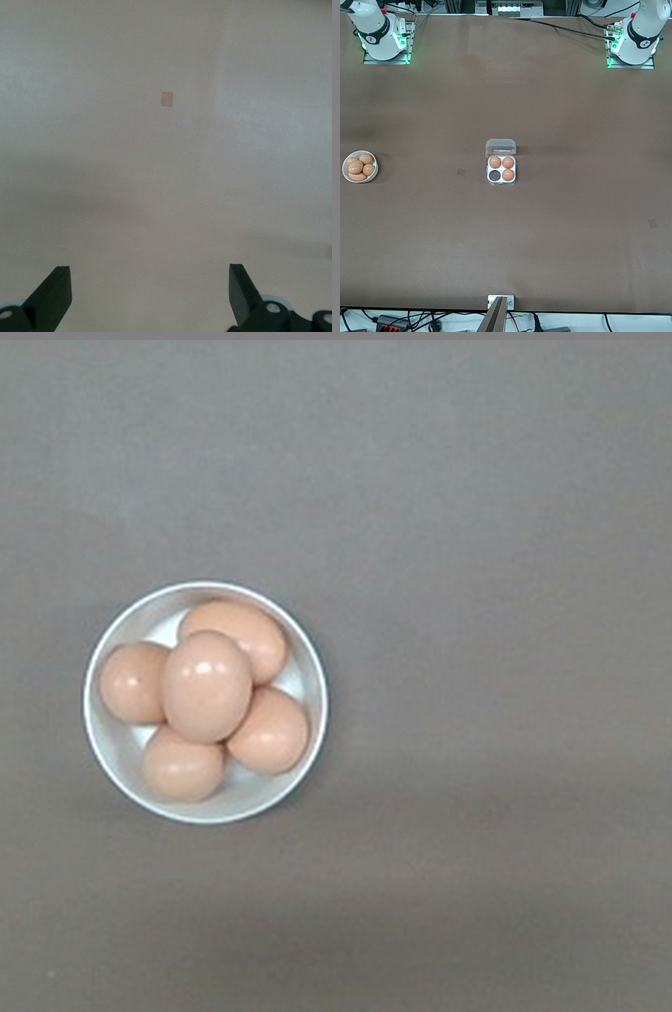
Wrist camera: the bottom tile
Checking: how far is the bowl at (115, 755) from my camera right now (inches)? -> 20.7 inches.
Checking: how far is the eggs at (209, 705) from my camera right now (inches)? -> 19.9 inches.
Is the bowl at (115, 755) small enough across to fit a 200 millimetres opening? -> Yes.
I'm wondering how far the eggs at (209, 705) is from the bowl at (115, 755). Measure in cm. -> 6.0 centimetres.
